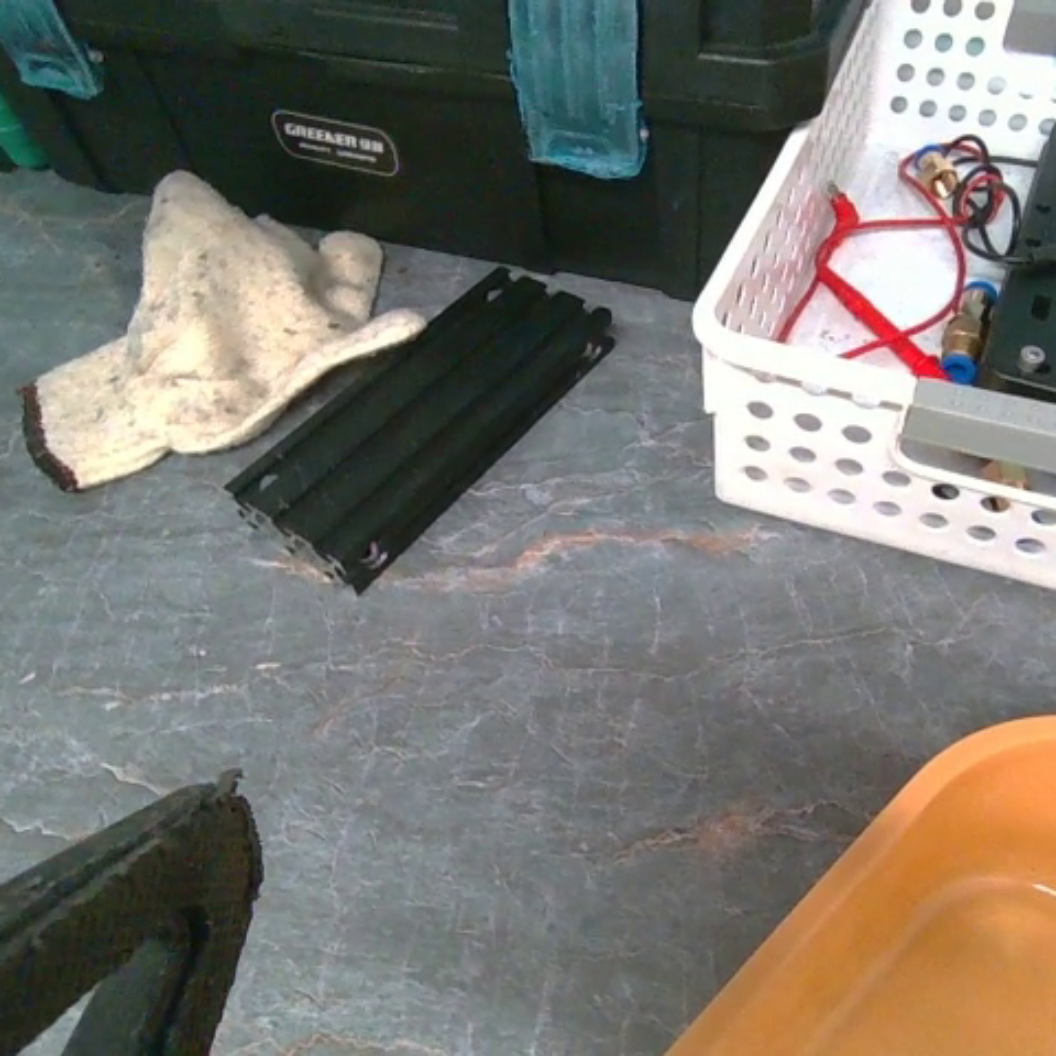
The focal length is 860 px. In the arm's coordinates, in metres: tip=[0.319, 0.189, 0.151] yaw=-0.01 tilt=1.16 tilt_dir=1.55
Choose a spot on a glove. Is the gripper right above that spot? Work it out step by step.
Glove: pixel (199, 331)
Where the gripper would land: (646, 1033)
Error right in the image ≈ -0.166 m
Error up in the image ≈ 0.222 m
Image right, in the arm's axes = (cos(yaw), sin(yaw)) = (cos(-0.01), sin(-0.01)) = (1.000, -0.010)
Image up, in the arm's axes = (-sin(yaw), cos(yaw)) = (0.010, 1.000)
Move = error right * image right + error up * image up = -0.166 * (1.000, -0.010) + 0.222 * (0.010, 1.000) = (-0.164, 0.224) m
Target = tip + move = (0.319, 0.189) + (-0.164, 0.224) = (0.155, 0.413) m
Length of the move = sqrt((-0.164)^2 + 0.224^2) = 0.278 m
Lined up (within 0.02 m)? 0.278 >= 0.02, so no
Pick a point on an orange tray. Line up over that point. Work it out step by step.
Orange tray: pixel (1010, 927)
Where the gripper would land: (646, 1033)
Error right in the image ≈ 0.091 m
Error up in the image ≈ 0.022 m
Image right, in the arm's axes = (cos(yaw), sin(yaw)) = (cos(-0.01), sin(-0.01)) = (1.000, -0.010)
Image up, in the arm's axes = (-sin(yaw), cos(yaw)) = (0.010, 1.000)
Move = error right * image right + error up * image up = 0.091 * (1.000, -0.010) + 0.022 * (0.010, 1.000) = (0.091, 0.021) m
Target = tip + move = (0.319, 0.189) + (0.091, 0.021) = (0.410, 0.210) m
Length of the move = sqrt(0.091^2 + 0.021^2) = 0.093 m
Already lined up (within 0.02 m)? 0.093 >= 0.02, so no
